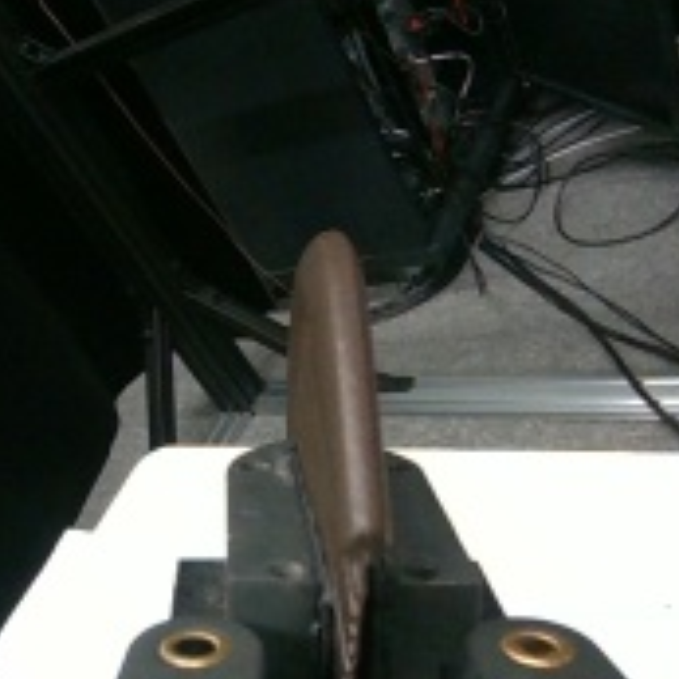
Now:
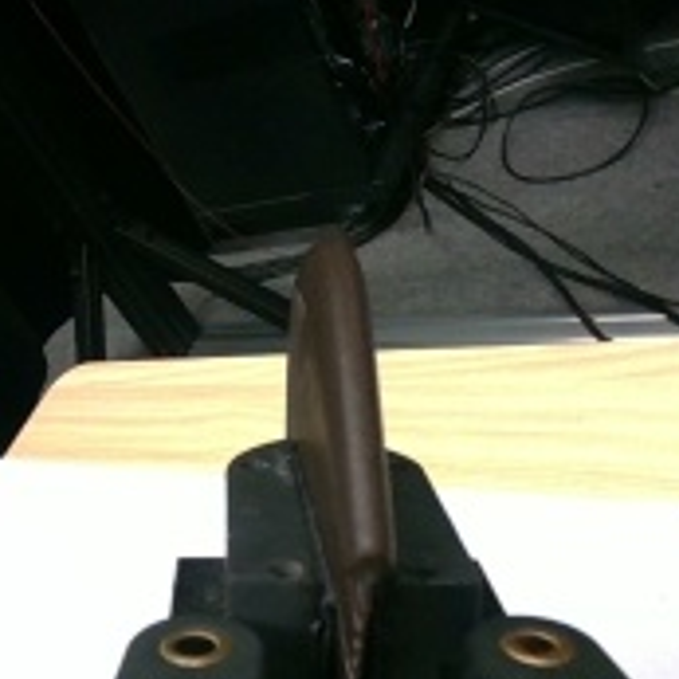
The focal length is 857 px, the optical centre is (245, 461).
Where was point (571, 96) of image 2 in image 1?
[623, 161]
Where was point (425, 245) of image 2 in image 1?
[480, 306]
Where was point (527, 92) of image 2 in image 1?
[580, 156]
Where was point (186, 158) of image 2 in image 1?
[251, 225]
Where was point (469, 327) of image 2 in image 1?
[521, 387]
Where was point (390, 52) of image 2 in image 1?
[446, 122]
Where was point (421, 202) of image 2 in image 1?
[477, 264]
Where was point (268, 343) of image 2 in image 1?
hidden
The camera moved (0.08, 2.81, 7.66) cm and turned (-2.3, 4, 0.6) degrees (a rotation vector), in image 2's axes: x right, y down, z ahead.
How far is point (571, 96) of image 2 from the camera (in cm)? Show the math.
In image 1: (623, 161)
Lens distortion: small
Corrected for the turn = (623, 161) rotated by (2.3, -4, -0.6) degrees = (555, 127)
Disparity in y = 127 − 96 = 31 px
Pixels from centre = 127 − 461 = -334 px
Depth = (focal length × move down − pixels from centre × move ahead) ÷ disparity = (857 × 2.81 − (-334) × 7.66) ÷ 31 = (2408.17 − (-2558.44)) ÷ 31 = 4966.61 ÷ 31 = 160.2 cm
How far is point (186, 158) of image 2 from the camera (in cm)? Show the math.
In image 1: (251, 225)
Lens distortion: small
Corrected for the turn = (251, 225) rotated by (2.3, -4, -0.6) degrees = (188, 187)
Disparity in y = 187 − 158 = 29 px
Pixels from centre = 187 − 461 = -274 px
Depth = (focal length × move down − pixels from centre × move ahead) ÷ disparity = (857 × 2.81 − (-274) × 7.66) ÷ 29 = (2408.17 − (-2098.84)) ÷ 29 = 4507.01 ÷ 29 = 155.4 cm
